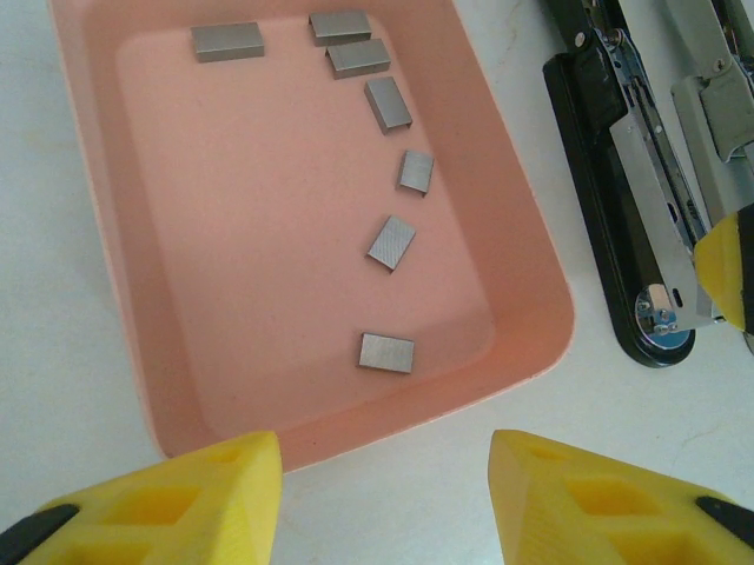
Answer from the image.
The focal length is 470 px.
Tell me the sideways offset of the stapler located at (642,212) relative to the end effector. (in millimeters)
right 108 millimeters
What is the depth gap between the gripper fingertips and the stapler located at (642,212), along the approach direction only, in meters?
0.117 meters
